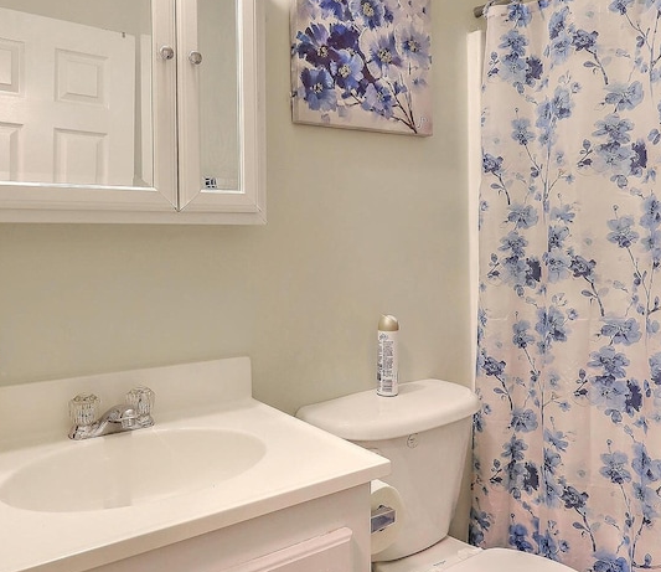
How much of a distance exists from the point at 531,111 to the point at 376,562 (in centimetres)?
121

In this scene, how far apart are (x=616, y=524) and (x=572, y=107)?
1.01 m

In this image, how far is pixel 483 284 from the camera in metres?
1.61

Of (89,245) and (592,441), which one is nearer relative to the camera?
(89,245)

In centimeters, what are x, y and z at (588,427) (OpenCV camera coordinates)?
(63, 35, 144)

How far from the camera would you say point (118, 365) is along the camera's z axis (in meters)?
1.09

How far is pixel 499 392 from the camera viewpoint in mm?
1589

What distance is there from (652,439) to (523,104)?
2.91 feet

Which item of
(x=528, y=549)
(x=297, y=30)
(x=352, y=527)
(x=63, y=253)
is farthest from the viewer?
(x=528, y=549)

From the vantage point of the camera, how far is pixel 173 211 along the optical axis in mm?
1030

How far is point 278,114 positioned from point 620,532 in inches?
49.8

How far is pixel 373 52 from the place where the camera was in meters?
1.43

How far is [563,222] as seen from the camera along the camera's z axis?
4.77ft

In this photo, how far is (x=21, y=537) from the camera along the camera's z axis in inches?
25.5

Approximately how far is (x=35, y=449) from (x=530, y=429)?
1.20 meters

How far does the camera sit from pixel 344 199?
4.64 ft

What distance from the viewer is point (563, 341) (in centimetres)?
145

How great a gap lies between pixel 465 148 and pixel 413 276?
16.9 inches

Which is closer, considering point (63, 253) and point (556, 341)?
point (63, 253)

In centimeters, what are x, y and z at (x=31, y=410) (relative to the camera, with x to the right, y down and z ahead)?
(-52, 22, 98)

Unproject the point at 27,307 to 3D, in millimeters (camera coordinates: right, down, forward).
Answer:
(-540, 38, 1001)

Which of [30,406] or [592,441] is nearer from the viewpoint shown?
[30,406]

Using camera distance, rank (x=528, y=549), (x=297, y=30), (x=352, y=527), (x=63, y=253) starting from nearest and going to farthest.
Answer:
1. (x=352, y=527)
2. (x=63, y=253)
3. (x=297, y=30)
4. (x=528, y=549)
